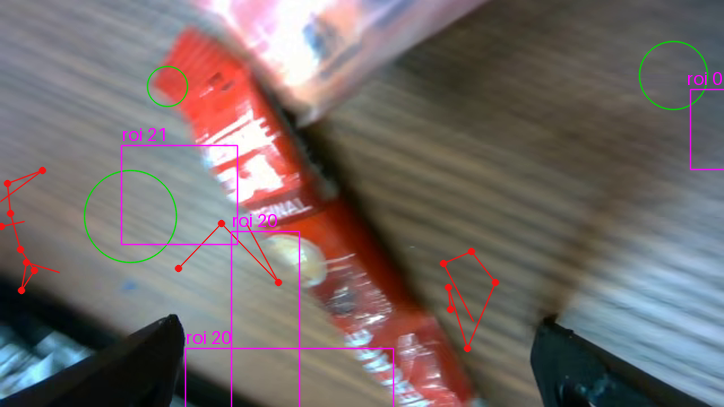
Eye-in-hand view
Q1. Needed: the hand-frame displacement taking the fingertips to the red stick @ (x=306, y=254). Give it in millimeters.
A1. Shift 13 millimetres left, 22 millimetres up and 4 millimetres forward.

